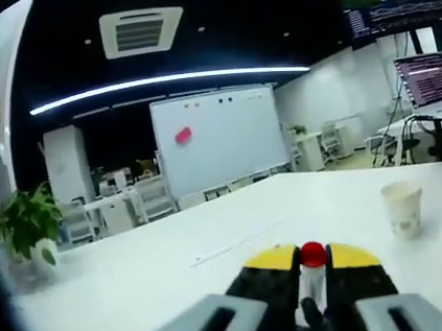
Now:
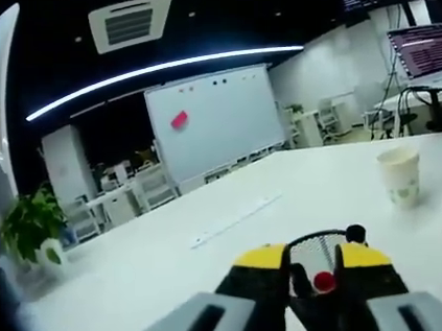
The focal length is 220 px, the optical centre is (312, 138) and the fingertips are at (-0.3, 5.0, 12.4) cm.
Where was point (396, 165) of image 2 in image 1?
[399, 199]
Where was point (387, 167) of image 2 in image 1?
[389, 200]
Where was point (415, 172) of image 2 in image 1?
[417, 206]
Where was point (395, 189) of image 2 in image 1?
[397, 221]
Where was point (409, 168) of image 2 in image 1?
[411, 202]
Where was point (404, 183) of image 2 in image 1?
[406, 216]
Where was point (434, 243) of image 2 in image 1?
[433, 272]
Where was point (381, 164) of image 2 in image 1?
[384, 197]
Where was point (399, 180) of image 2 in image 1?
[401, 213]
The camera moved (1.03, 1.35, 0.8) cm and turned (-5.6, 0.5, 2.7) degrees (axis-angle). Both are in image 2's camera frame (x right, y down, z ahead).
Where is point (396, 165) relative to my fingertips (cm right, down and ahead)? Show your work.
In image 1: (399, 199)
Lens distortion: too large to triangulate
Estimated depth ≈ 31.8 cm
Right of the camera ≈ 12.9 cm
Down from the camera ≈ 4.2 cm
From the fingertips = (right, down, depth) - fingertips = (12.9, 4.2, 31.8) - (-0.3, 5.0, 12.4) = (13.2, -0.8, 19.4) cm
Between the fingers? no
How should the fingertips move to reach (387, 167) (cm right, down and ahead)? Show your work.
In image 1: (389, 200)
Lens distortion: small
Corrected for the turn = (389, 200) rotated by (5.6, -0.5, -2.7) degrees = (387, 174)
Parallax in y = 174 - 167 = 7 px, too small to triangulate
Estimated depth ≈ 33.0 cm
Right of the camera ≈ 11.8 cm
Down from the camera ≈ 4.6 cm
From the fingertips = (right, down, depth) - fingertips = (11.8, 4.6, 33.0) - (-0.3, 5.0, 12.4) = (12.1, -0.4, 20.6) cm
Between the fingers? no
